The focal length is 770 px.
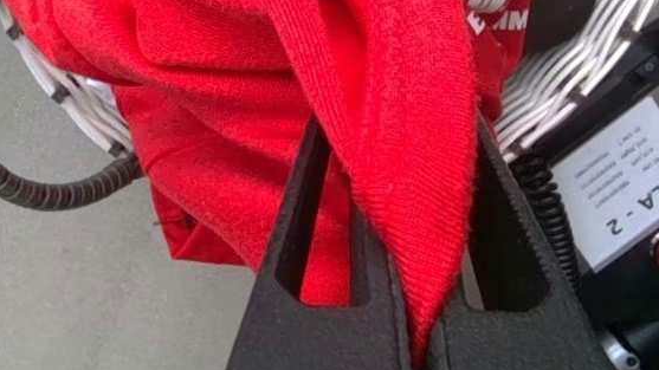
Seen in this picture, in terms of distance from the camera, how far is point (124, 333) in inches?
32.62

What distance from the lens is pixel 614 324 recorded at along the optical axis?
622 millimetres

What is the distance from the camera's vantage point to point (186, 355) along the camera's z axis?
2.791ft

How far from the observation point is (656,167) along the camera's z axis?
1.822ft

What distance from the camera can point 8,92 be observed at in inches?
28.17

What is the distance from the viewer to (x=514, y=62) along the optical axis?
1.377 feet

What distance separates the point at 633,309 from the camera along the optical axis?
61.3 cm

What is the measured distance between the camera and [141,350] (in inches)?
33.05

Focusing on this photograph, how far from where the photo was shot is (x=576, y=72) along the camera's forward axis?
43.0cm
